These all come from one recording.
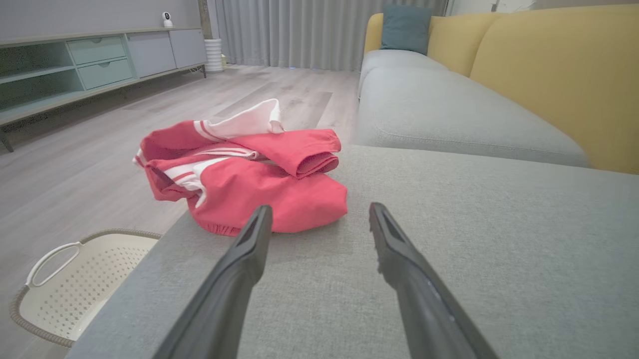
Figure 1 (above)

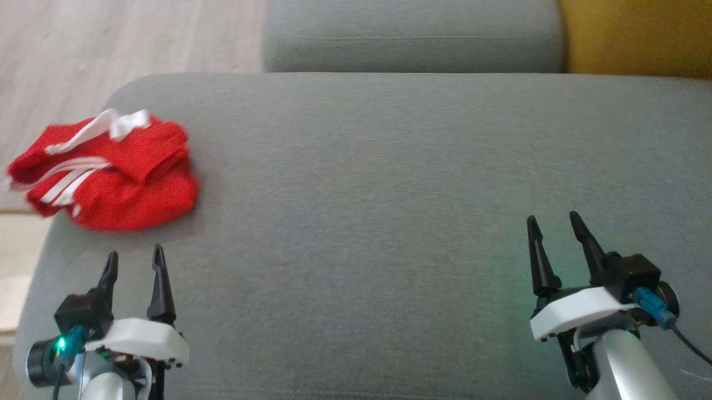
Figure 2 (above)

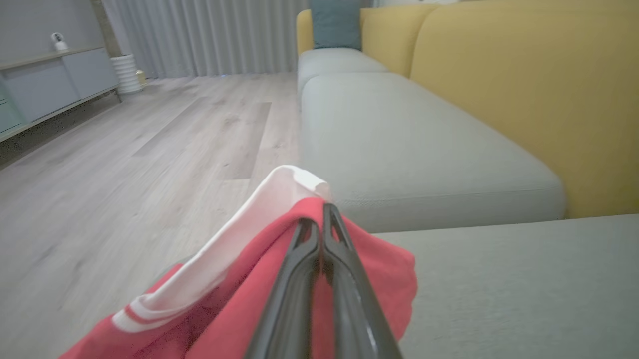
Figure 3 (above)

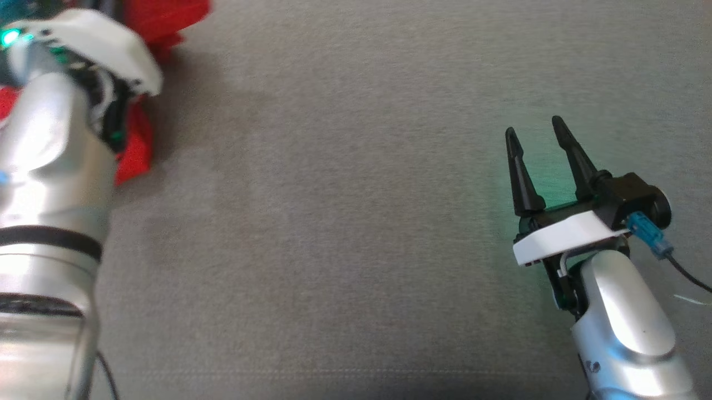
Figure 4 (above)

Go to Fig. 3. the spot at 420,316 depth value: 24 centimetres.
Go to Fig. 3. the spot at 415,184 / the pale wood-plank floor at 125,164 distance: 147 centimetres.
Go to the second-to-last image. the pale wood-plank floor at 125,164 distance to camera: 128 centimetres.
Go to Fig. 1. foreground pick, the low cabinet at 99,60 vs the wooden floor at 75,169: The wooden floor.
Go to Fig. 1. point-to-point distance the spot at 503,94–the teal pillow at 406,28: 170 centimetres.
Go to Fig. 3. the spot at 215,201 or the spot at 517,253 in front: The spot at 517,253.
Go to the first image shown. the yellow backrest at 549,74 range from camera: 78 centimetres.
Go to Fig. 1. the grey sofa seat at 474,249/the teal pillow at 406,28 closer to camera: The grey sofa seat.
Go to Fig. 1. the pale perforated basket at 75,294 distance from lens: 51 centimetres.
